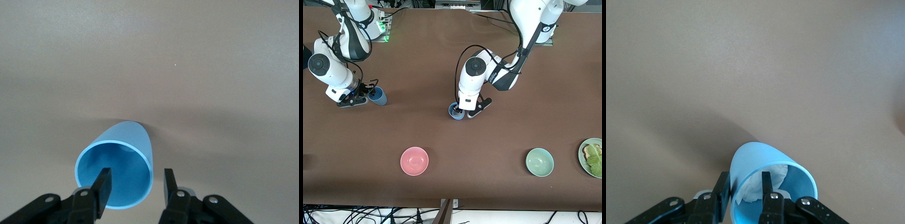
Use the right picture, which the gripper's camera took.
Compare the depth of the cup at [760, 161] and pixel [760, 43]. Which is farther? Use a full sentence.
Answer: In this photo, of the cup at [760, 161] and pixel [760, 43], the more distant one is pixel [760, 43].
Find the depth of pixel [779, 92]. Report lengths in millimeters. Tell me briefly.
Answer: Measured from the camera, pixel [779, 92] is 252 mm away.
What depth does the camera see pixel [854, 31] at (millimeters)? Tell me briefly.
Answer: The distance between the lens and pixel [854, 31] is 255 mm.
Could you estimate how much farther pixel [865, 176] is from the camera than pixel [688, 26] (millimeters)? Use a full sentence.
Answer: Pixel [865, 176] is farther from the camera than pixel [688, 26] by 49 mm.
depth of pixel [896, 143]
Report lengths in millimeters. Use a full sentence.
Answer: The distance between the camera and pixel [896, 143] comes out to 280 mm.
Tell me the distance from the camera to pixel [736, 144]. Report lengths in millimeters. Tell me briefly.
Answer: The camera depth at pixel [736, 144] is 253 mm.
